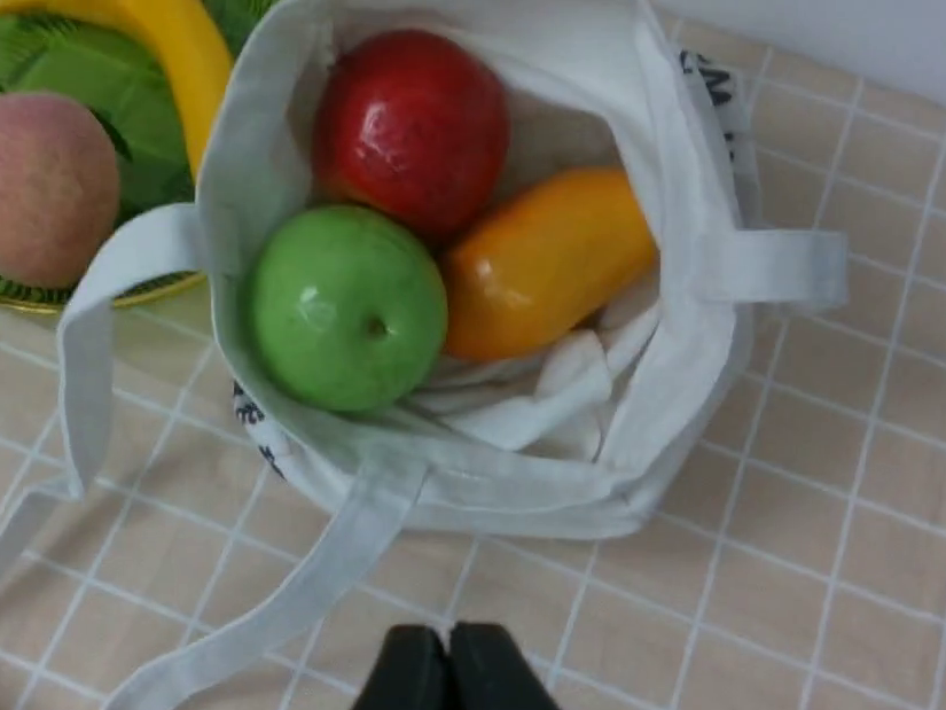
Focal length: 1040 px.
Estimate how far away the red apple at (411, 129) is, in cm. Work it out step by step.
Physical span: about 7.5 cm
Opposite edges: (326, 90), (501, 170)
Span in pixels = sqrt((501 - 326)^2 + (170 - 90)^2) = 192 px
Distance from the camera = focal length * physical span / span in pixels = 1040 * 7.5 / 192 = 40.6 cm
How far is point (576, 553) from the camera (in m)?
0.450
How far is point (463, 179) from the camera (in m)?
0.406
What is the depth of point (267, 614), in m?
0.381
